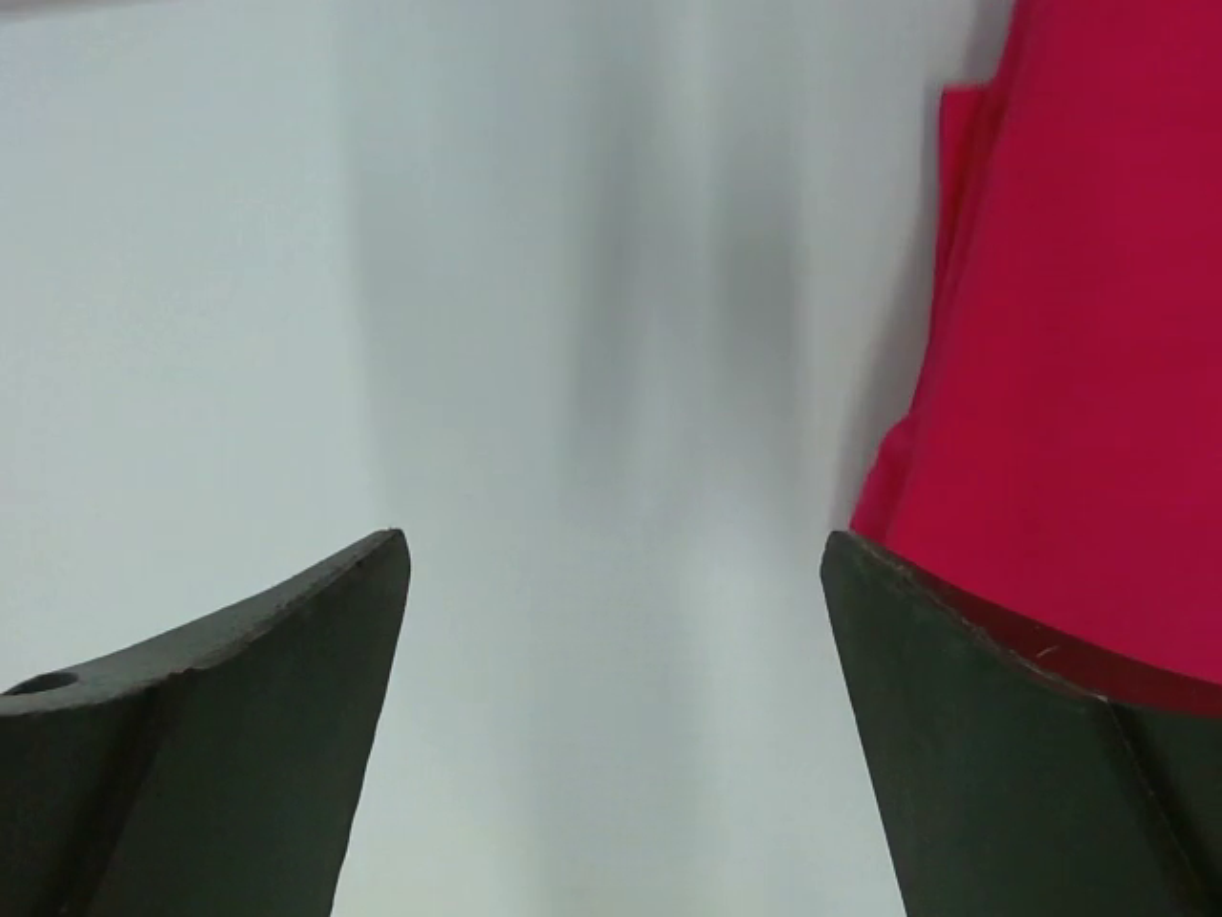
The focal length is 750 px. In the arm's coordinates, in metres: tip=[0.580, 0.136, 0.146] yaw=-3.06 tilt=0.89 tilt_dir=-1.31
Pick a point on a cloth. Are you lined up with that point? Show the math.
Cloth: at (1045, 476)
Going straight down, the gripper lands at: (689, 490)
Gap right in the image ~ 0.109 m
Gap up in the image ~ 0.007 m
Image right, in the arm's axes = (cos(yaw), sin(yaw)) = (cos(-3.06), sin(-3.06)) = (-0.997, -0.082)
Image up, in the arm's axes = (-sin(yaw), cos(yaw)) = (0.082, -0.997)
Move = gap right * image right + gap up * image up = 0.109 * (-0.997, -0.082) + 0.007 * (0.082, -0.997) = (-0.108, -0.016) m
New position = tip + move = (0.580, 0.136) + (-0.108, -0.016) = (0.472, 0.120) m
Length of the move = sqrt((-0.108)**2 + (-0.016)**2) = 0.109 m
Lined up (within 0.02 m)? 0.109 >= 0.02, so no
